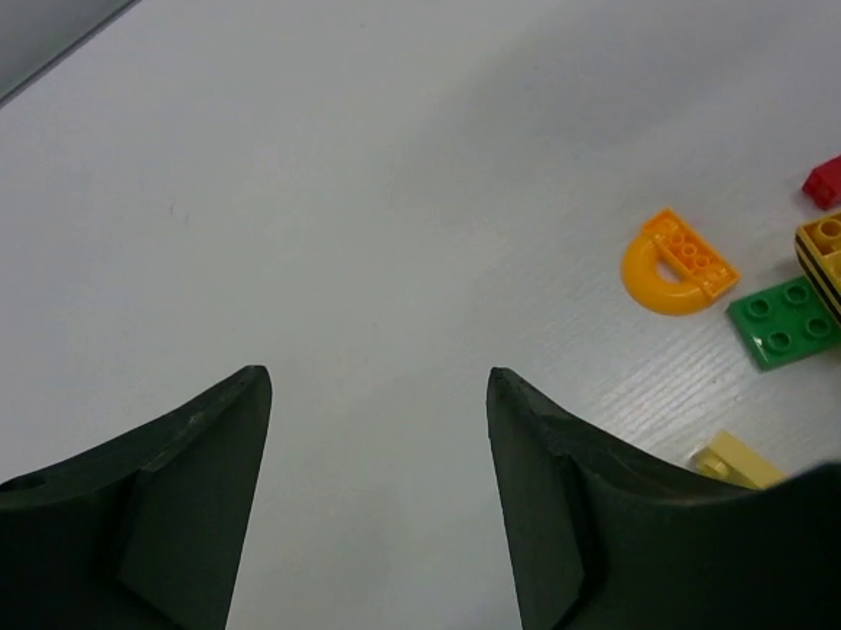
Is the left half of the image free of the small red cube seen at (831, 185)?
Yes

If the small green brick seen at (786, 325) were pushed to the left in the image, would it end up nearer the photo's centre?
Yes

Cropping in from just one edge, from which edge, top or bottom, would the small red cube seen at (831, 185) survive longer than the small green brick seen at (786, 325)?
Bottom

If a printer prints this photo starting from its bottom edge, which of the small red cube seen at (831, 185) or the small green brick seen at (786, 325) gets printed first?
The small green brick

